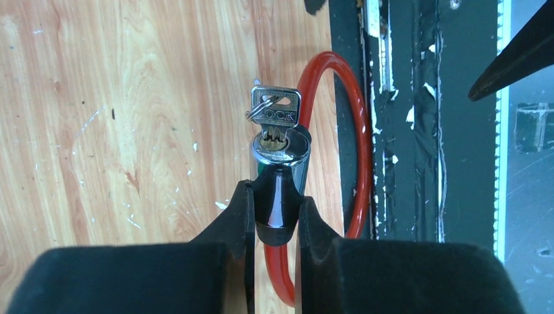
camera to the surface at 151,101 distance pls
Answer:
10.9 inches
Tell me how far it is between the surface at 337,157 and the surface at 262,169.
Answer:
7.0 inches
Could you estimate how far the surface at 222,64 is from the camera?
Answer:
10.7 inches
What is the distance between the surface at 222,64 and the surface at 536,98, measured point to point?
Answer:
11.6 inches
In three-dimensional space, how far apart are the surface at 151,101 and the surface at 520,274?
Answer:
16.0 inches
